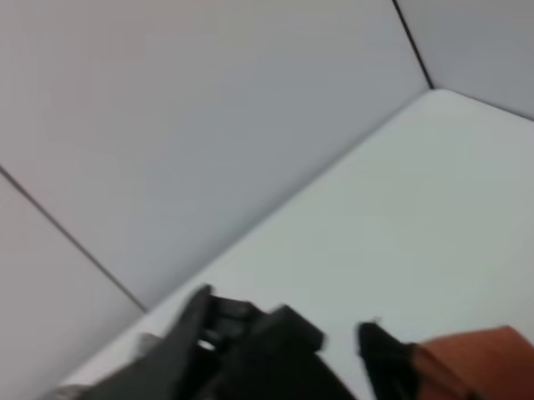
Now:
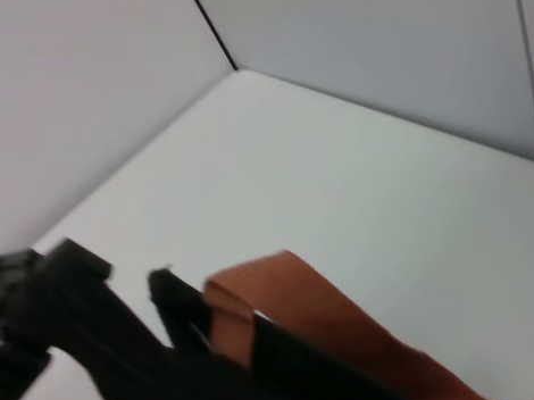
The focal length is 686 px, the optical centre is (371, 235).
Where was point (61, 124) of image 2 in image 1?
[269, 135]
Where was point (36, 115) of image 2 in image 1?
[248, 125]
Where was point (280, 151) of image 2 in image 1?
[472, 174]
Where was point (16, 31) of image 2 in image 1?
[239, 46]
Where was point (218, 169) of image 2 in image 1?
[408, 188]
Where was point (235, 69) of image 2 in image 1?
[432, 88]
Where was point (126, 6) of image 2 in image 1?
[338, 25]
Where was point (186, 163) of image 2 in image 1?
[378, 178]
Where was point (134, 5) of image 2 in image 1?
[345, 23]
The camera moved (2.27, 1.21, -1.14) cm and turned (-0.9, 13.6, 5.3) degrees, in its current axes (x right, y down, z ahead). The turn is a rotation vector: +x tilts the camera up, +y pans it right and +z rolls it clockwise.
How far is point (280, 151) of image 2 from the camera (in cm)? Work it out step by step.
In image 1: (472, 174)
Lens distortion: small
Corrected for the turn = (472, 174) rotated by (0.9, -13.6, -5.3) degrees = (302, 162)
Disparity in x = 302 - 280 = 22 px
Pixels from centre = 302 - 371 = -69 px
Depth = (focal length * move right - pixels from centre * move ahead) / disparity = (686 * 2.27 - (-69) * (-1.14)) / 22 = (1557.22 - 78.66) / 22 = 1478.56 / 22 = 67.2 cm
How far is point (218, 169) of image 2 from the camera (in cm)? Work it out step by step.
In image 1: (408, 188)
Lens distortion: small
Corrected for the turn = (408, 188) rotated by (0.9, -13.6, -5.3) degrees = (239, 181)
Disparity in x = 239 - 218 = 21 px
Pixels from centre = 239 - 371 = -132 px
Depth = (focal length * move right - pixels from centre * move ahead) / disparity = (686 * 2.27 - (-132) * (-1.14)) / 21 = (1557.22 - 150.48) / 21 = 1406.74 / 21 = 67.0 cm
